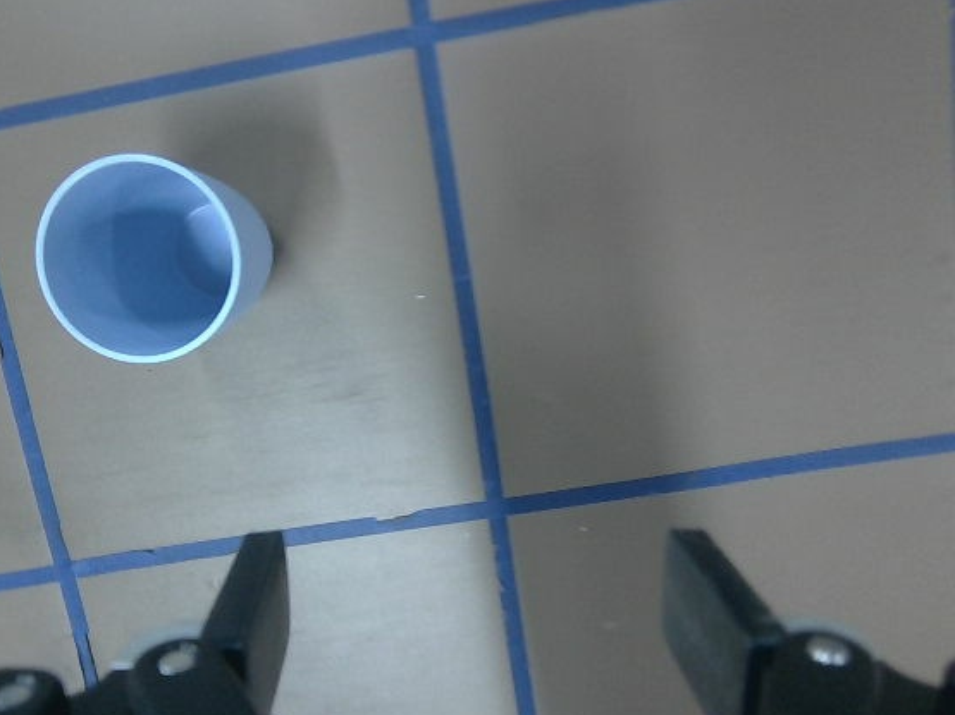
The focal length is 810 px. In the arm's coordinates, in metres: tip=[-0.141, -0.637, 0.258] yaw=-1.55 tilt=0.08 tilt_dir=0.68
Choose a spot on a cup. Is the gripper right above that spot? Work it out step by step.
Cup: at (154, 251)
Going straight down, the gripper lands at: (476, 369)
Offset right in the picture ≈ -0.159 m
Offset up in the picture ≈ 0.062 m
Picture right, in the arm's axes = (cos(yaw), sin(yaw)) = (cos(-1.55), sin(-1.55)) = (0.021, -1.000)
Picture up, in the arm's axes = (-sin(yaw), cos(yaw)) = (1.000, 0.021)
Move = offset right * picture right + offset up * picture up = -0.159 * (0.021, -1.000) + 0.062 * (1.000, 0.021) = (0.059, 0.160) m
Target = tip + move = (-0.141, -0.637) + (0.059, 0.160) = (-0.082, -0.477) m
Length of the move = sqrt(0.059^2 + 0.160^2) = 0.171 m
Lined up (within 0.02 m)? 0.171 >= 0.02, so no
